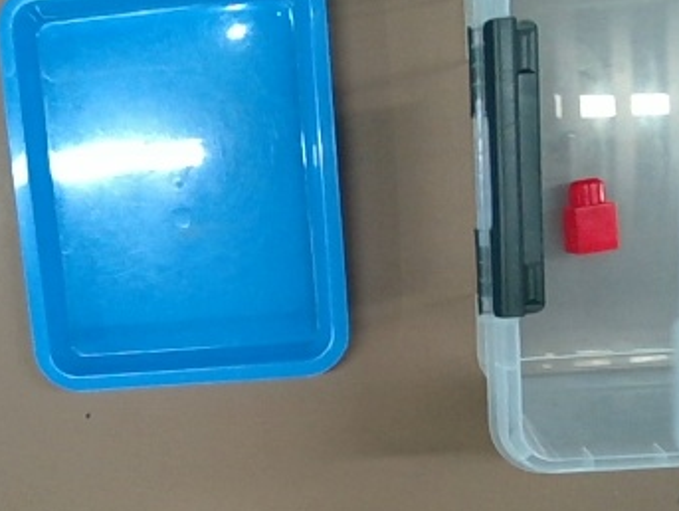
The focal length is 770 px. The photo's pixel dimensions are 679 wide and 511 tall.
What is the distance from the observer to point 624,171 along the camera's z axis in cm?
65.8

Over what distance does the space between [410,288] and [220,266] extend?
0.161m

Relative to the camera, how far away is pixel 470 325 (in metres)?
0.659

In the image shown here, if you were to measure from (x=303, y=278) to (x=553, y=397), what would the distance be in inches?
8.89

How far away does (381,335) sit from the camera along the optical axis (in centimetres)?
65.6

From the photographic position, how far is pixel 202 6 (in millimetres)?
628

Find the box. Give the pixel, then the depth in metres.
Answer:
(499, 401), 0.495 metres

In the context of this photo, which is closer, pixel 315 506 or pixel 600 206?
pixel 600 206

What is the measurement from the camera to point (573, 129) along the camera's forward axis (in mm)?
653

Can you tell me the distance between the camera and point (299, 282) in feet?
2.128

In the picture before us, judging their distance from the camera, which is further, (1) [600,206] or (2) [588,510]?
(2) [588,510]

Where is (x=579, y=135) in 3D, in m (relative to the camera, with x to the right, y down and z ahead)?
(0.191, -0.095, 0.654)

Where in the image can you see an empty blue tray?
(171, 204)

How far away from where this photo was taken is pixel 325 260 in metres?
0.631

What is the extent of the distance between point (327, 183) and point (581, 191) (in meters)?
0.197

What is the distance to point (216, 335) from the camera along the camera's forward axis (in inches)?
25.52

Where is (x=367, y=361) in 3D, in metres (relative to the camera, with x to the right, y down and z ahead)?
(0.022, 0.091, 0.656)

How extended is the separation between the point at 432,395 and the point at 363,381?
6.0 cm
